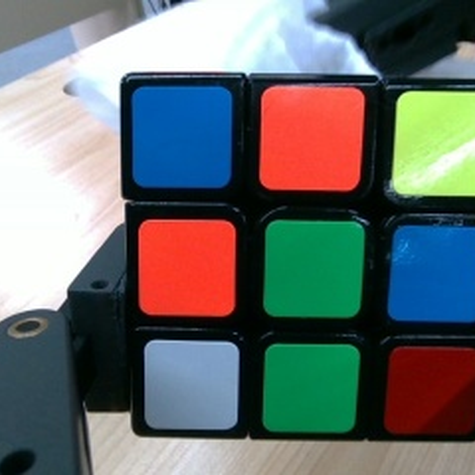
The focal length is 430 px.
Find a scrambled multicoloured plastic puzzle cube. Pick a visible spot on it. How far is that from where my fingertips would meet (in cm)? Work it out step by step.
Where the fingertips would meet: pixel (283, 245), depth ≈ 11.2 cm
Scrambled multicoloured plastic puzzle cube: pixel (313, 183), depth ≈ 6.8 cm
Forward = object depth − fingertip depth = 6.8 − 11.2 = -4.4 cm
Right of the fingertips ≈ 0.1 cm
Down from the fingertips ≈ -1.1 cm
Distance = √(forward² + right² + down²) = √((-4.4)² + 0.1² + (-1.1)²) = 4.5 cm
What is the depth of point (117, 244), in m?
0.091
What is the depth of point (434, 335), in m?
0.072
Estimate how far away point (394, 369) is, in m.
0.073
